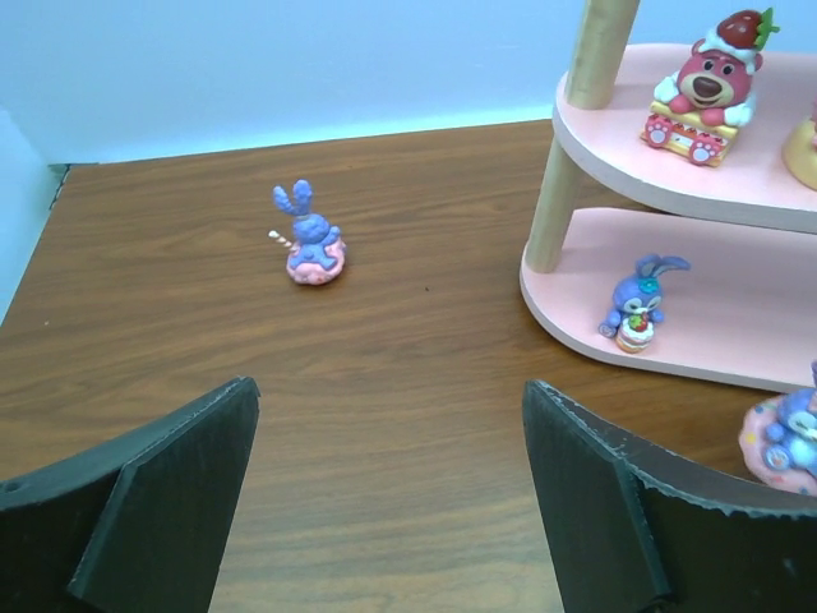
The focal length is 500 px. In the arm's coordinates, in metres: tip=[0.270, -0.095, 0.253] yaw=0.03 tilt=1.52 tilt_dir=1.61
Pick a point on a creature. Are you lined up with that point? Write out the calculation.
Creature: pixel (793, 434)
Spot straight below the gripper: (412, 567)
Offset right in the picture ≈ 0.232 m
Offset up in the picture ≈ 0.053 m
Picture right, in the arm's axes = (cos(yaw), sin(yaw)) = (cos(0.03), sin(0.03)) = (1.000, 0.030)
Picture up, in the arm's axes = (-sin(yaw), cos(yaw)) = (-0.030, 1.000)
Move = offset right * picture right + offset up * picture up = 0.232 * (1.000, 0.030) + 0.053 * (-0.030, 1.000) = (0.230, 0.060) m
Target = tip + move = (0.270, -0.095) + (0.230, 0.060) = (0.500, -0.035) m
Distance to move = sqrt(0.230^2 + 0.060^2) = 0.238 m
Lined up (within 0.02 m)? 0.238 >= 0.02, so no
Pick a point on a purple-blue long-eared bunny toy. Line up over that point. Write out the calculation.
Purple-blue long-eared bunny toy: pixel (640, 293)
Spot straight below the gripper: (412, 567)
Offset right in the picture ≈ 0.173 m
Offset up in the picture ≈ 0.170 m
Picture right, in the arm's axes = (cos(yaw), sin(yaw)) = (cos(0.03), sin(0.03)) = (1.000, 0.030)
Picture up, in the arm's axes = (-sin(yaw), cos(yaw)) = (-0.030, 1.000)
Move = offset right * picture right + offset up * picture up = 0.173 * (1.000, 0.030) + 0.170 * (-0.030, 1.000) = (0.168, 0.175) m
Target = tip + move = (0.270, -0.095) + (0.168, 0.175) = (0.438, 0.080) m
Distance to move = sqrt(0.168^2 + 0.175^2) = 0.243 m
Lined up before the move (within 0.02 m)? 0.243 >= 0.02, so no
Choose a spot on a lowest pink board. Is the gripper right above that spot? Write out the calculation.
Lowest pink board: pixel (738, 326)
Spot straight below the gripper: (412, 567)
Offset right in the picture ≈ 0.275 m
Offset up in the picture ≈ 0.176 m
Picture right, in the arm's axes = (cos(yaw), sin(yaw)) = (cos(0.03), sin(0.03)) = (1.000, 0.030)
Picture up, in the arm's axes = (-sin(yaw), cos(yaw)) = (-0.030, 1.000)
Move = offset right * picture right + offset up * picture up = 0.275 * (1.000, 0.030) + 0.176 * (-0.030, 1.000) = (0.270, 0.184) m
Target = tip + move = (0.270, -0.095) + (0.270, 0.184) = (0.540, 0.089) m
Distance to move = sqrt(0.270^2 + 0.184^2) = 0.327 m
Lined up (within 0.02 m)? 0.327 >= 0.02, so no
